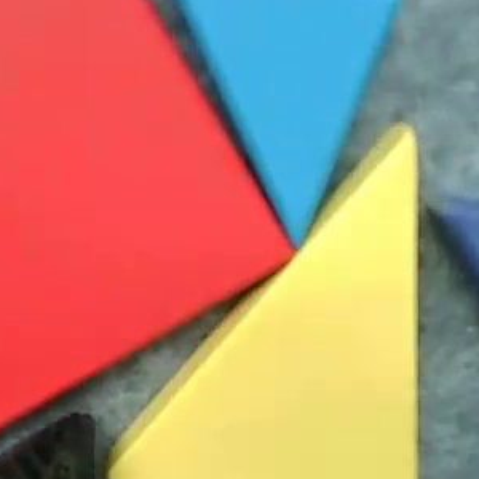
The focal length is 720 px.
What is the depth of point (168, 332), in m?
0.115
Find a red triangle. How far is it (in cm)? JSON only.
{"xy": [112, 216], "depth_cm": 10.0}
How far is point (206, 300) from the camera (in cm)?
10.4
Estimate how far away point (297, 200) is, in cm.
9.8
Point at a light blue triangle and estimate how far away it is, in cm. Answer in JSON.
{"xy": [289, 29], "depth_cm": 9.0}
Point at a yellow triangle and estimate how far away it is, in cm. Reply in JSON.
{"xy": [275, 447], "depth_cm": 11.1}
